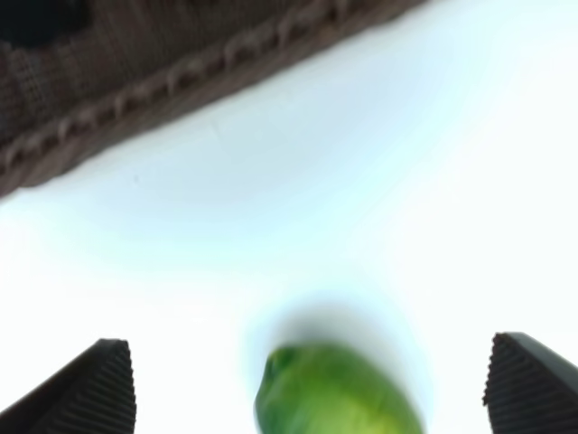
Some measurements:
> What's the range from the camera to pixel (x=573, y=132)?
21.4 cm
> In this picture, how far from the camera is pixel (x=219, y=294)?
22.7 cm
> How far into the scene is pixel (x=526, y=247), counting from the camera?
21.5 cm
